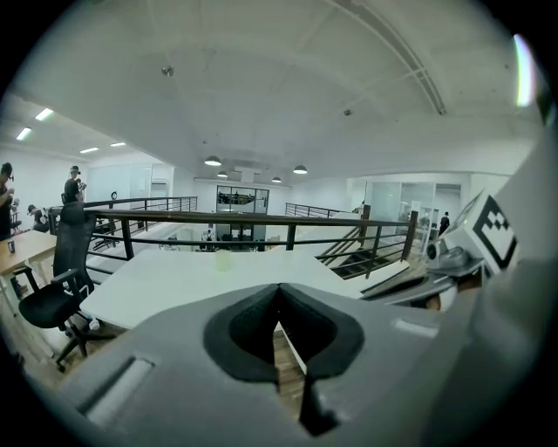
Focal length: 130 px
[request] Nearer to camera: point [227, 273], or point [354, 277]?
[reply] Point [227, 273].
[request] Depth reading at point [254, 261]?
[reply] 801 mm.
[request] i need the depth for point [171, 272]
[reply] 532 mm.
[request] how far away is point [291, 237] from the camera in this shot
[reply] 1165 mm.
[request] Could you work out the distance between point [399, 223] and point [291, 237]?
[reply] 2195 mm.
